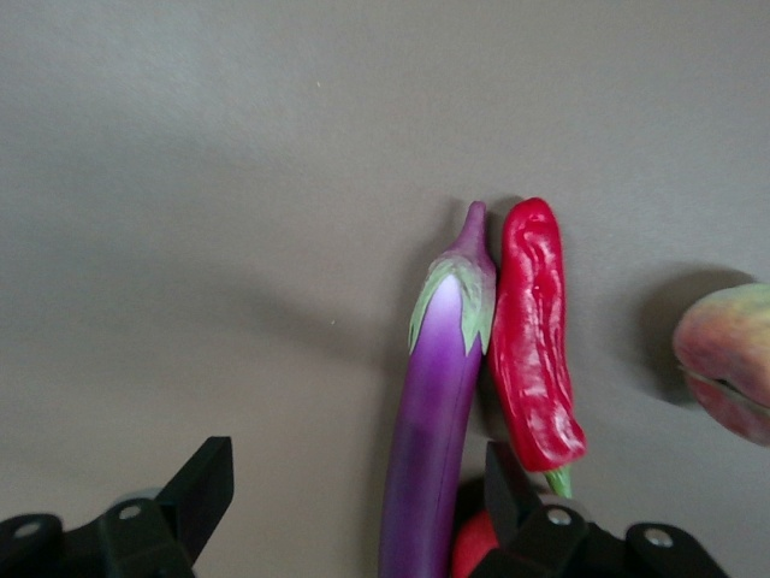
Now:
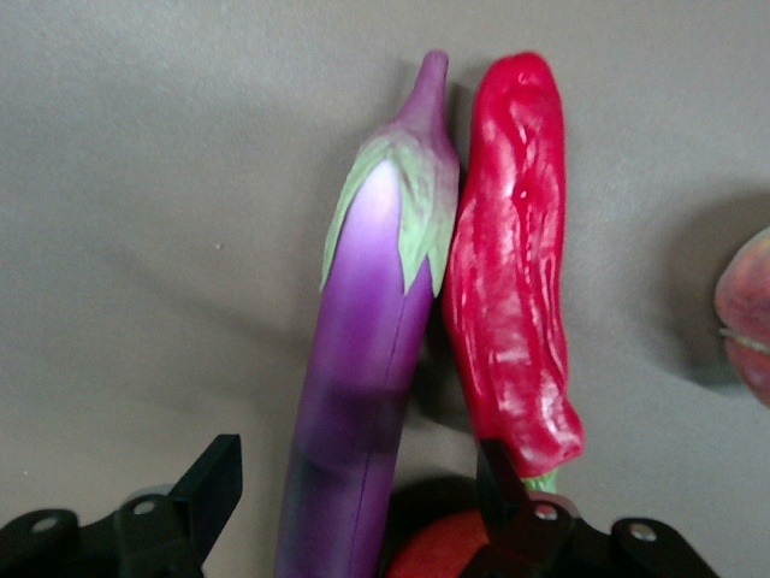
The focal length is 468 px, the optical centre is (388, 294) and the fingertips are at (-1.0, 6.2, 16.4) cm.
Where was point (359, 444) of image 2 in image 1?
[437, 458]
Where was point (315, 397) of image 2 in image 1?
[408, 424]
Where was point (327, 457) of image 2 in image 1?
[416, 467]
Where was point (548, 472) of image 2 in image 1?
[562, 466]
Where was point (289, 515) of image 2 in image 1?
[389, 513]
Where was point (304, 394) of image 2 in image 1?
[399, 420]
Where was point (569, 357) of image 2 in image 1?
[573, 389]
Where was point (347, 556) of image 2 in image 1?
[430, 538]
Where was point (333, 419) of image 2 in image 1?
[420, 438]
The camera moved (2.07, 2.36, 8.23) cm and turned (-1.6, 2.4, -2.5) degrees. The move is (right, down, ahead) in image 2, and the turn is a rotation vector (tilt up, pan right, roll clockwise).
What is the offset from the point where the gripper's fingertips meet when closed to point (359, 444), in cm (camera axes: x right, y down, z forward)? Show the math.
Match in image 1: (437, 458)
Lens distortion: small
Without the rotation = (437, 458) rotated by (1.6, -2.4, 2.5) degrees = (410, 444)
Parallax in x = 410 - 359 = 51 px
Pixels from centre = 410 - 388 = 22 px
Depth = (focal length * move right - pixels from centre * move ahead) / parallax = (468 * 2.07 - 22 * 8.23) / 51 = (968.76 - 181.06) / 51 = 787.7 / 51 = 15.4 cm
Right of the camera = (x - centre x) * depth / focal length = (359 - 388) * 15.4 / 468 = -1.0 cm
Down from the camera = (y - centre y) * depth / focal length = (444 - 294) * 15.4 / 468 = 4.9 cm
Offset = (right, down, depth) - fingertips = (-1.0, 4.9, 15.4) - (-1.0, 6.2, 16.4) = (0.0, -1.3, -1.0) cm
If I closed now, would that point be between the fingertips? maybe
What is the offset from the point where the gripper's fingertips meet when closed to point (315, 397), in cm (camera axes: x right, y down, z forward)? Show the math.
Match in image 1: (408, 424)
Lens distortion: small
Without the rotation = (408, 424) rotated by (1.6, -2.4, 2.5) degrees = (383, 410)
Parallax in x = 383 - 315 = 68 px
Pixels from centre = 383 - 388 = -5 px
Depth = (focal length * move right - pixels from centre * move ahead) / parallax = (468 * 2.07 - (-5) * 8.23) / 68 = (968.76 - (-41.15)) / 68 = 1009.91 / 68 = 14.9 cm
Right of the camera = (x - centre x) * depth / focal length = (315 - 388) * 14.9 / 468 = -2.3 cm
Down from the camera = (y - centre y) * depth / focal length = (397 - 294) * 14.9 / 468 = 3.3 cm
Offset = (right, down, depth) - fingertips = (-2.3, 3.3, 14.9) - (-1.0, 6.2, 16.4) = (-1.3, -2.9, -1.5) cm
If I closed now, would that point be between the fingertips? no
